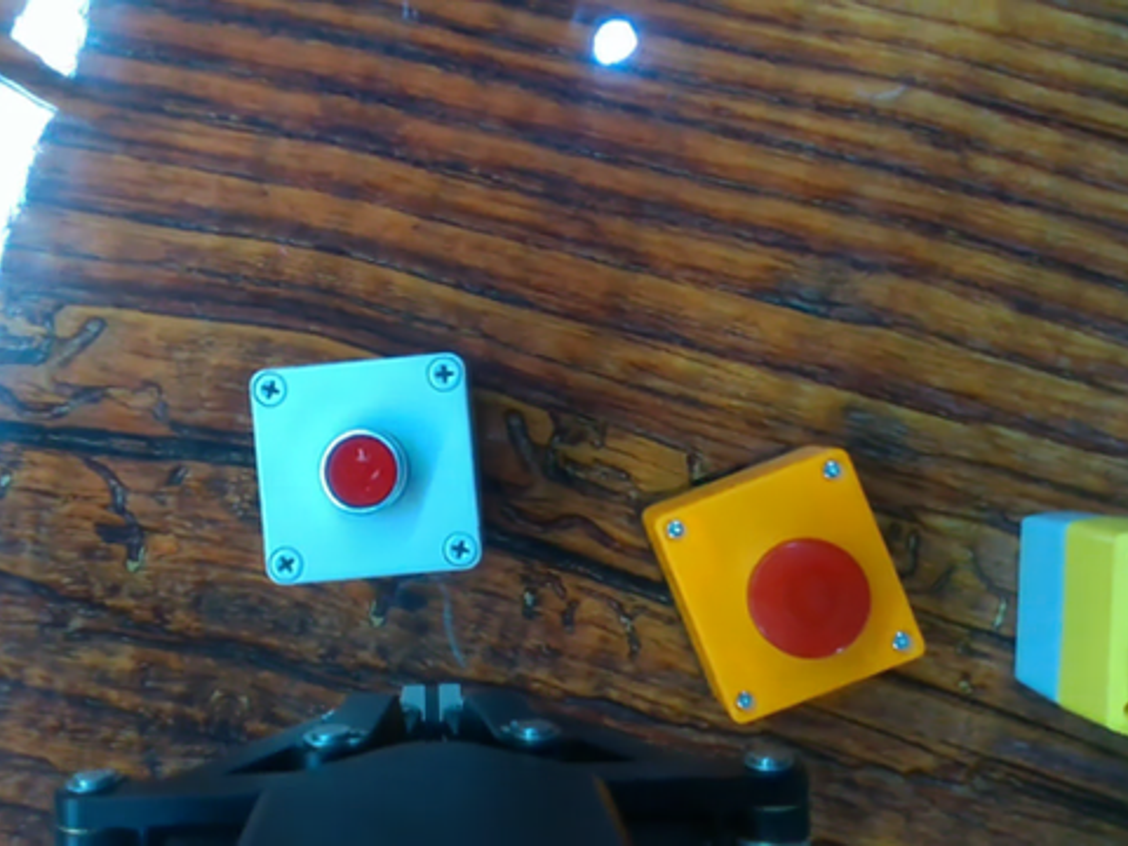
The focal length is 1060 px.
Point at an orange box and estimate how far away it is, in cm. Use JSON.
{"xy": [797, 612], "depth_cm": 35.2}
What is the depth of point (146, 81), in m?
0.445
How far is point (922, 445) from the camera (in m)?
0.435
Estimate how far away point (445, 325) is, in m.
0.441
